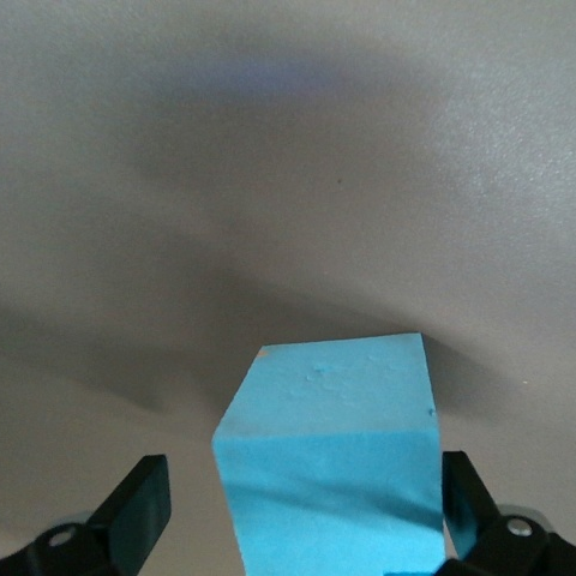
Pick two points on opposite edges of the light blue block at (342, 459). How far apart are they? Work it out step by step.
Physical span: about 6.1 cm
Edges: (218, 471), (439, 451)
Apparent span = sqrt((439 - 218)^2 + (471 - 451)^2) = 222 px
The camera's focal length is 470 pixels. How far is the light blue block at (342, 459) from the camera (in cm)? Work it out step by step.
Distance = focal length * physical span / apparent span = 470 * 6.1 / 222 = 12.9 cm
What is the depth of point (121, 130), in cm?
15.4
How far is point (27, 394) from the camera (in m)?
0.194
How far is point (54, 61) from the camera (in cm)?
14.8
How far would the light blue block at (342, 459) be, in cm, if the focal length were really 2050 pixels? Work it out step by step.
Distance = focal length * physical span / apparent span = 2050 * 6.1 / 222 = 56.3 cm
